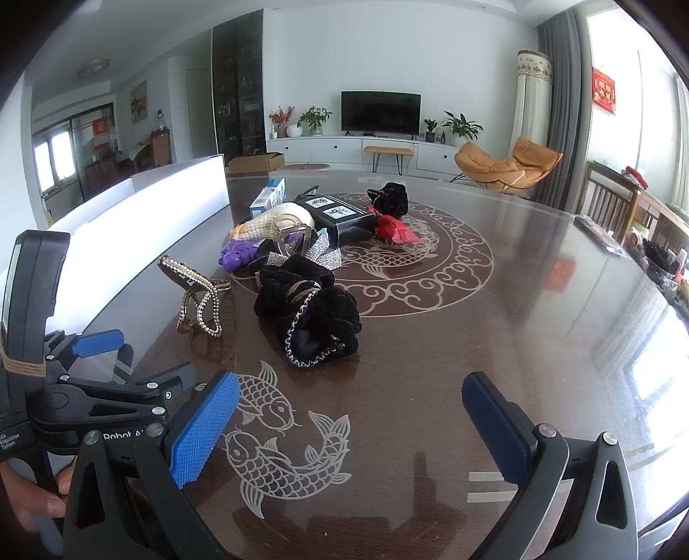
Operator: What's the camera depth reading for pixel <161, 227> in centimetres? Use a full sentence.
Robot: Measured from the camera, pixel <161, 227> is 30.5 cm away.
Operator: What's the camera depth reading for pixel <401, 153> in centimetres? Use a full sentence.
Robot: Measured from the camera, pixel <401, 153> is 234.5 cm away.
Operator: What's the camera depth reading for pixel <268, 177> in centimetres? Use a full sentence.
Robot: Measured from the camera, pixel <268, 177> is 62.2 cm away.
